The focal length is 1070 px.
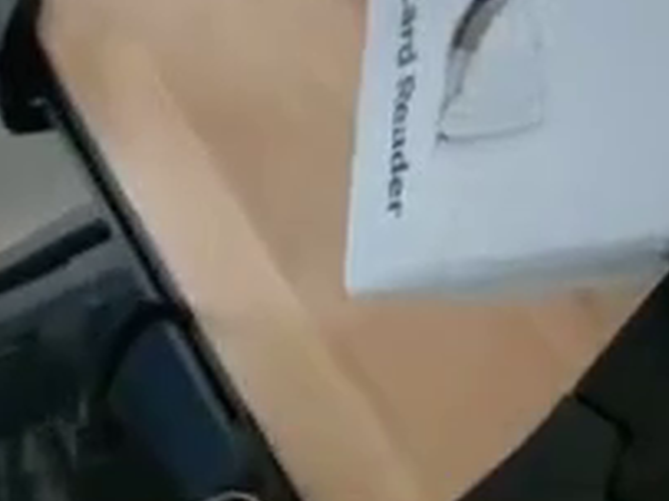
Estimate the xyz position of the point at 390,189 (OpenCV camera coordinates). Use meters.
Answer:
(0.007, -0.008, 0.136)

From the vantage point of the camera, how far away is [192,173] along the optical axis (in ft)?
0.87

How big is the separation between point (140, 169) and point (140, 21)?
0.04 metres

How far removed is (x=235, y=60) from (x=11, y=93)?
0.414 feet

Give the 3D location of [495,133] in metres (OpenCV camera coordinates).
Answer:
(0.018, -0.013, 0.122)

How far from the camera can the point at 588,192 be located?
0.11 m

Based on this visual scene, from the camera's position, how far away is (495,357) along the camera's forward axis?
0.18 m

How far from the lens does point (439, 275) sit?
12.9cm

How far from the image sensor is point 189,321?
0.932 ft

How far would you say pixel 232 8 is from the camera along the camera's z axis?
0.24 m

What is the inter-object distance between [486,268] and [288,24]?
11.1 cm

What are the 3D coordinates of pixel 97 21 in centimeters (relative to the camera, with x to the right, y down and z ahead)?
(-6.0, -6.0, 29.6)

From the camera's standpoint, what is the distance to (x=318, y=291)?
9.03 inches

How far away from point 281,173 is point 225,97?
26 millimetres

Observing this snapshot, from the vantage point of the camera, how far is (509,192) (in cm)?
12.0

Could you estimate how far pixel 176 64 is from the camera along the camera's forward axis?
263mm

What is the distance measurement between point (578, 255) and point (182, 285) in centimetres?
18.4
